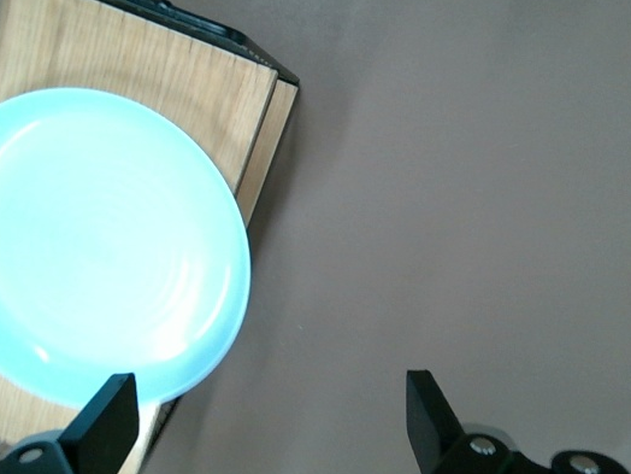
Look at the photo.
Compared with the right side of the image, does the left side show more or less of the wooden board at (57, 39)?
more

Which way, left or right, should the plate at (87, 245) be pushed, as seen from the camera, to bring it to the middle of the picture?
right

